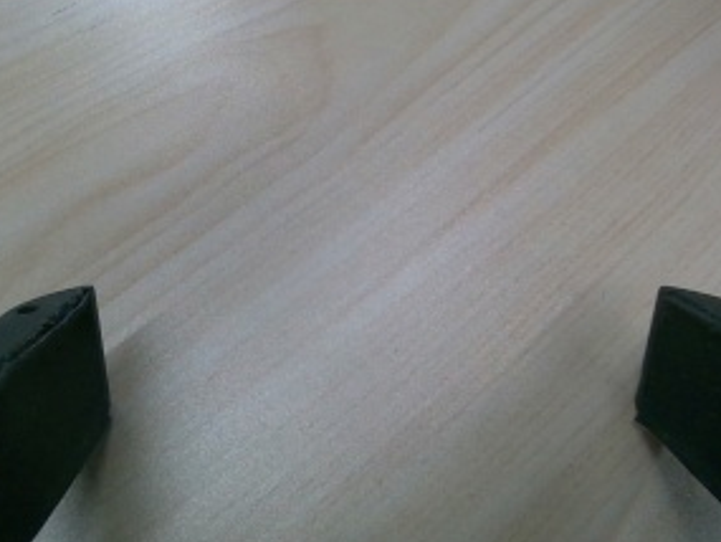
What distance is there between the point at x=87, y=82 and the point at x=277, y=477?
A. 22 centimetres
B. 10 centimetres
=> B.
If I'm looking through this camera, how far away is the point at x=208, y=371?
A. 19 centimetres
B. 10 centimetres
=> B.
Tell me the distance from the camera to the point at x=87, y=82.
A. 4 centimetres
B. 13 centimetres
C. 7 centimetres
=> B.
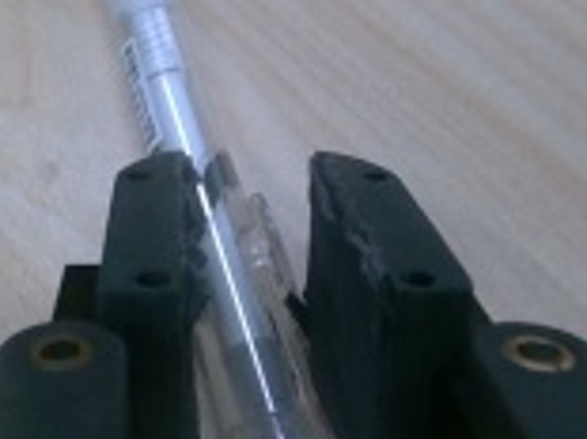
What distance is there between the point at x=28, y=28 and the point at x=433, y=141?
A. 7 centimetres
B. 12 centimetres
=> A.
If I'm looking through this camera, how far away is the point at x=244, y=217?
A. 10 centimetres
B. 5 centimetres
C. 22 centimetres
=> A.
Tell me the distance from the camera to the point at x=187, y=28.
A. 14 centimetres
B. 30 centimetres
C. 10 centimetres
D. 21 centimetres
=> A.
